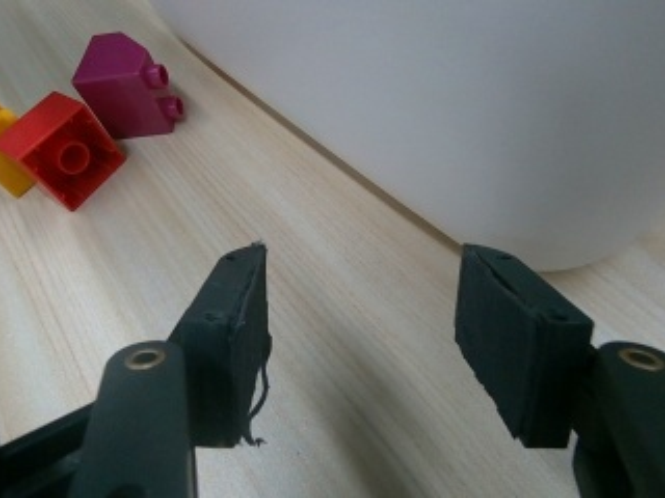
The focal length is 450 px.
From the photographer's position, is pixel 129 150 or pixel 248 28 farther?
pixel 129 150

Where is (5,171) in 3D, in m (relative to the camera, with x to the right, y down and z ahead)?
(-0.133, -0.032, 0.179)

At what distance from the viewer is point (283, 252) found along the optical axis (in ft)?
0.516

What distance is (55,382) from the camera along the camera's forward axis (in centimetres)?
14.2

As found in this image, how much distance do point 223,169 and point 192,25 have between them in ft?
0.222

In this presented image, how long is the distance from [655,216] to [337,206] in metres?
0.094

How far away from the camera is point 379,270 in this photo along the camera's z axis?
0.149 meters

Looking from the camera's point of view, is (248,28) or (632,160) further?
(248,28)

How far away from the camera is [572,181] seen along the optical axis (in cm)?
9.9

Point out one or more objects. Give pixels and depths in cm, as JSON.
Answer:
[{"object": "magenta brick", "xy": [127, 86], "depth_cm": 17.5}]

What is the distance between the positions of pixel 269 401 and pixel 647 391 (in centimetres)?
9.7

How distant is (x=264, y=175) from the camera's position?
17.7cm

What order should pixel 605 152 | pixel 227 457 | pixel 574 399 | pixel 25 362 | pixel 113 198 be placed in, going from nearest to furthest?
1. pixel 574 399
2. pixel 605 152
3. pixel 227 457
4. pixel 25 362
5. pixel 113 198

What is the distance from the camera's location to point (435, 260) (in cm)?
14.8

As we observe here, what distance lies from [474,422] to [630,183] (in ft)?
0.230

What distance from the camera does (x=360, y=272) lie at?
149 mm

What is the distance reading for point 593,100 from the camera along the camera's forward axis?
0.082m

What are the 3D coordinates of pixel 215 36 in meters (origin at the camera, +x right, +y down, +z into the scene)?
(-0.047, -0.085, 0.178)
